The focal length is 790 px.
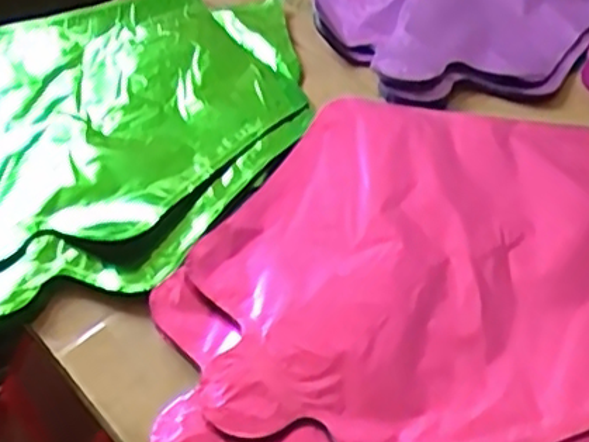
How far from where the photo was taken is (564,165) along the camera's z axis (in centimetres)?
44.2

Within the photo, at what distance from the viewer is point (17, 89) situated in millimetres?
518

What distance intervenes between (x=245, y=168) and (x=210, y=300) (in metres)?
0.104

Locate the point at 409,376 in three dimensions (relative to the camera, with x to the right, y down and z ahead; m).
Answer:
(0.051, 0.068, 0.356)

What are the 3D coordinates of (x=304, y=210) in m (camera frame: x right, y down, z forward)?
(0.005, -0.006, 0.423)

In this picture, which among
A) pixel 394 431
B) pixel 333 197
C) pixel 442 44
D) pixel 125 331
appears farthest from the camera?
pixel 442 44

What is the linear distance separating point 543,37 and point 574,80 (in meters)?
0.044

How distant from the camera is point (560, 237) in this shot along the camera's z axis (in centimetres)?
40.7

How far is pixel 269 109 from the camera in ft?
1.599

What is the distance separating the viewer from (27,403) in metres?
0.724

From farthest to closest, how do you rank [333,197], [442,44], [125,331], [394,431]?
[442,44]
[333,197]
[125,331]
[394,431]

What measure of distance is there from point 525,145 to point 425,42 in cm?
11.3

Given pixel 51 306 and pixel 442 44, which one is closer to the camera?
pixel 51 306

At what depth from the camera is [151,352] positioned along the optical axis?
1.239ft

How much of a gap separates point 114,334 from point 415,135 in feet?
0.670

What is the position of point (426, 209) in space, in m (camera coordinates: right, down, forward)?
(0.069, -0.006, 0.421)

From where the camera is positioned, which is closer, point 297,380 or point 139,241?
point 297,380

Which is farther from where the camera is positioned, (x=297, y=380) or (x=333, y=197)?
(x=333, y=197)

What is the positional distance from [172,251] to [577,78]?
0.930ft

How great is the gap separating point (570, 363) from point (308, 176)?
166 millimetres

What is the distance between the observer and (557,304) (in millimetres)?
381

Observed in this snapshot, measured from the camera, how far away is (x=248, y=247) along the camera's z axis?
1.331 feet

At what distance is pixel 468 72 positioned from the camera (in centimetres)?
50.6
